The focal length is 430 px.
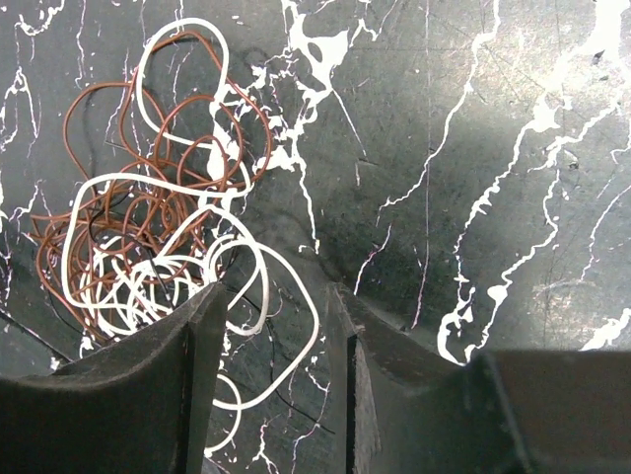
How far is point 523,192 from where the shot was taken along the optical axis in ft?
0.55

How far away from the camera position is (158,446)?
0.07 metres

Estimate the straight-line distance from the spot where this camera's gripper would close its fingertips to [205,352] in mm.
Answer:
41

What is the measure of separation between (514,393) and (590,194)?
0.15 metres

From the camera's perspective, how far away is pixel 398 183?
0.18 m

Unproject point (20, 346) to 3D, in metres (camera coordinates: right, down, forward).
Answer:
(-0.229, 0.084, 0.317)

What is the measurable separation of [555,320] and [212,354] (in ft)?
0.44

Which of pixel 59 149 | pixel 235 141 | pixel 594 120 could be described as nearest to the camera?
pixel 594 120

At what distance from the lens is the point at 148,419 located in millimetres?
68

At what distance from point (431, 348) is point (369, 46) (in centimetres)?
13.2

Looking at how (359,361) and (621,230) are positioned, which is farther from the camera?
(621,230)

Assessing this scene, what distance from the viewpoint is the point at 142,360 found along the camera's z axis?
76 mm

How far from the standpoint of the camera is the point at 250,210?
212mm

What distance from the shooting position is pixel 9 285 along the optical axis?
0.30 meters

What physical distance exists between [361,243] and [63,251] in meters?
0.17

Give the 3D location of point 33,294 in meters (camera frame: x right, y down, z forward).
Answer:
(-0.200, 0.041, 0.291)

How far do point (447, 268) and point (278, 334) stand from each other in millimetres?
92

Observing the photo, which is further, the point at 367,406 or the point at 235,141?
the point at 235,141

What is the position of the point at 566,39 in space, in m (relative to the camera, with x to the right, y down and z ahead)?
(0.087, -0.069, 0.152)

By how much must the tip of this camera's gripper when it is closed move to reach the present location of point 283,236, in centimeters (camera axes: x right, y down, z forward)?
(-0.1, -1.9, 5.9)

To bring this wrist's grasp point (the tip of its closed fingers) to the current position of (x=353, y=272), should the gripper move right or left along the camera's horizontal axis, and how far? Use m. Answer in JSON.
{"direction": "right", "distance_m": 0.032}

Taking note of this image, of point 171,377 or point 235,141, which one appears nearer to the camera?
point 171,377

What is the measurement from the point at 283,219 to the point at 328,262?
0.098 feet

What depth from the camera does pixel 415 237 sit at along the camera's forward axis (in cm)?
18.5

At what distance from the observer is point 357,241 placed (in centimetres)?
19.5

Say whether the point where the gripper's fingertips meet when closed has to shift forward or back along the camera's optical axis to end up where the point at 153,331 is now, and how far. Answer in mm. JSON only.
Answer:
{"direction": "back", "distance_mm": 53}

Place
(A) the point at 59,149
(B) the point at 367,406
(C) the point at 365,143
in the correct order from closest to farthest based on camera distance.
(B) the point at 367,406 < (C) the point at 365,143 < (A) the point at 59,149
